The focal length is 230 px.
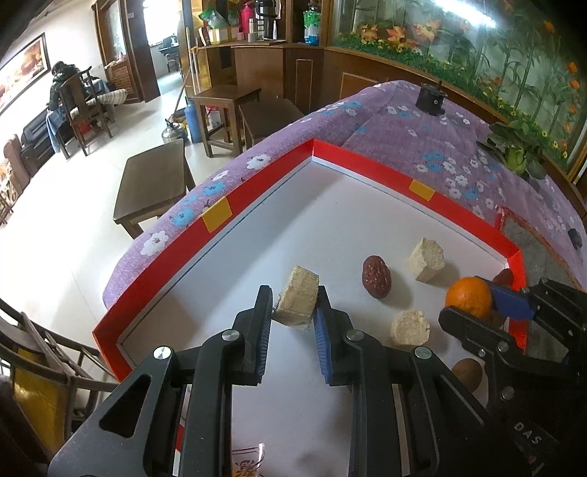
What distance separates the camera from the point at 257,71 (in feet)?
3.801

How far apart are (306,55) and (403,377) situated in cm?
149.3

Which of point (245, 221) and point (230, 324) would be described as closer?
point (230, 324)

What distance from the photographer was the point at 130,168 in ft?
2.149

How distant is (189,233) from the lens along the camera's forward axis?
0.456ft

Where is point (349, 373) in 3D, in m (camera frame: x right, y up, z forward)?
(0.020, -0.045, 0.065)

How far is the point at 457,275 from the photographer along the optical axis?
0.491ft

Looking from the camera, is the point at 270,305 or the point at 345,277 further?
the point at 345,277

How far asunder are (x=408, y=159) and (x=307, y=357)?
0.265 meters

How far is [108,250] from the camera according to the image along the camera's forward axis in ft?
3.158

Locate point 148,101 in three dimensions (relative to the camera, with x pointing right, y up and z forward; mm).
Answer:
(-2086, 2024, 2357)

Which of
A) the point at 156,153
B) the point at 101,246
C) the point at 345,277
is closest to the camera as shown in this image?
the point at 345,277

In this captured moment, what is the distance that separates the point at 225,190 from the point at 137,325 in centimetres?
13.5

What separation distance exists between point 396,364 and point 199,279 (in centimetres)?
12.8

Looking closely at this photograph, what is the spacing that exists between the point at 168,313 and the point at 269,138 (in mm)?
230

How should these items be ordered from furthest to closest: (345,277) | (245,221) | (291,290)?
(245,221), (345,277), (291,290)

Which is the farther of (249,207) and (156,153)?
(156,153)

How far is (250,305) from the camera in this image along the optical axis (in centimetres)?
13.5

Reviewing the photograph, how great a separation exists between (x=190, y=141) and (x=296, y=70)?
98.3 cm

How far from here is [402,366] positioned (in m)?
0.064

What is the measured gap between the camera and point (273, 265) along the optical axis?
0.153 metres

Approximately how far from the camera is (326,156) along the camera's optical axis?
0.223 m

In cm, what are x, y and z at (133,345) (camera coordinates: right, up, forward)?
(-10.3, -6.9, 11.0)
